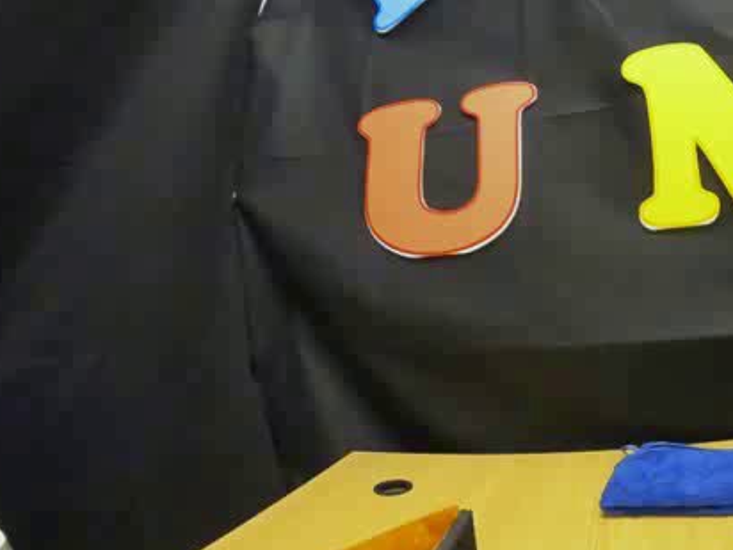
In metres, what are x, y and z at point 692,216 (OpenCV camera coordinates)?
(0.404, -0.087, 0.623)

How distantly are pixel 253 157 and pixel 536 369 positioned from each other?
2.133 ft

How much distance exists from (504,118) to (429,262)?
0.261m

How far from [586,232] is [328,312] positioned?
1.427 feet

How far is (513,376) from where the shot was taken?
0.759 metres

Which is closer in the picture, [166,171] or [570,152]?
[570,152]

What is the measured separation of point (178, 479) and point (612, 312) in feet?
2.450

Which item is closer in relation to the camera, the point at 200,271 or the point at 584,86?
the point at 584,86

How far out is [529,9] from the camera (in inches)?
30.73

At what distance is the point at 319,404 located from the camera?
37.73 inches

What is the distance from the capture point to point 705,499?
1.466 ft

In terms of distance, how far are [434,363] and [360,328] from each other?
137mm

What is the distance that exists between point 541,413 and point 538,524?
0.239m

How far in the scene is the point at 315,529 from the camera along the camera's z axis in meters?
0.611

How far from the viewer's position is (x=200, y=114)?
98.8cm

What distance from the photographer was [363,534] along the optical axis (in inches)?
22.92

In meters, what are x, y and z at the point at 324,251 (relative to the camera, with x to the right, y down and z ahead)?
(-0.070, -0.041, 0.932)

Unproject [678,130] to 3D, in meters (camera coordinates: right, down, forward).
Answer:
(0.389, -0.219, 0.631)

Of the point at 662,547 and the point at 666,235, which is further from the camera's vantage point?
the point at 666,235

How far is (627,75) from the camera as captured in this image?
2.202 feet

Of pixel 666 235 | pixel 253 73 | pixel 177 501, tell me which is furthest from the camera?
pixel 253 73

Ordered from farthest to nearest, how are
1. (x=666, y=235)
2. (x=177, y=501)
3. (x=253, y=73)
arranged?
1. (x=253, y=73)
2. (x=177, y=501)
3. (x=666, y=235)

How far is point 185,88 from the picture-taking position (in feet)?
3.181
